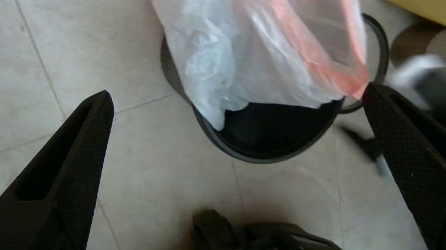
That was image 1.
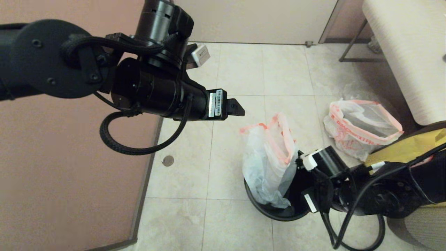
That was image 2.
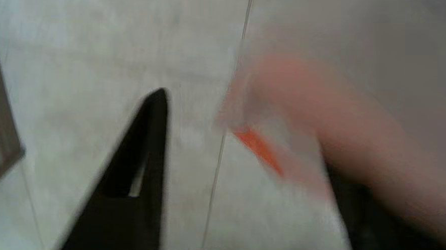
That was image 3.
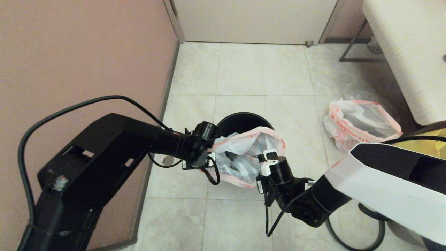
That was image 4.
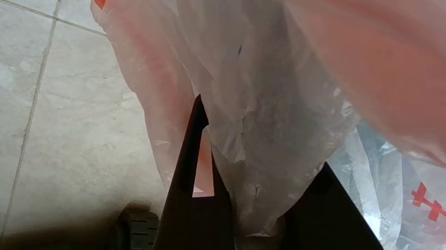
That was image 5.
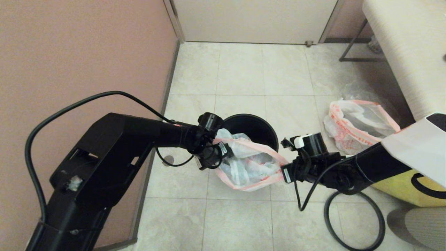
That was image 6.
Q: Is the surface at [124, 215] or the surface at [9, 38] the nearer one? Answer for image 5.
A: Checking the surface at [124, 215] against the surface at [9, 38], the one with less depth is the surface at [9, 38].
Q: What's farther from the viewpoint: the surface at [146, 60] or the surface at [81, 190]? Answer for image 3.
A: Comparing the surface at [146, 60] with the surface at [81, 190], the object at greater depth is the surface at [81, 190].
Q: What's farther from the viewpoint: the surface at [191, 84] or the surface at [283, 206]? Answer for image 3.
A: Of the surface at [191, 84] and the surface at [283, 206], the more distant from the viewpoint is the surface at [283, 206].
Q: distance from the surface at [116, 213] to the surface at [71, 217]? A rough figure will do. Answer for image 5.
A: The surface at [116, 213] and the surface at [71, 217] are 8 cm apart.
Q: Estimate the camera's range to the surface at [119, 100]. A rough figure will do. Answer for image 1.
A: The camera depth at the surface at [119, 100] is 63 cm.
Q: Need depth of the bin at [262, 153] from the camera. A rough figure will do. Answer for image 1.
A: The estimated depth of the bin at [262, 153] from the camera is 49 cm.
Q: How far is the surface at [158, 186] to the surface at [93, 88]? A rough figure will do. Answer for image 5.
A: The 3D distance between the surface at [158, 186] and the surface at [93, 88] comes to 23 cm.
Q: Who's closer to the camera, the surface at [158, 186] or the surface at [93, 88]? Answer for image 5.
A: Between the surface at [93, 88] and the surface at [158, 186], the nearer to the camera turns out to be the surface at [93, 88].
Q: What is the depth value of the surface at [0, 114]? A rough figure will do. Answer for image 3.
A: Looking through the camera, the surface at [0, 114] is about 44 cm away.
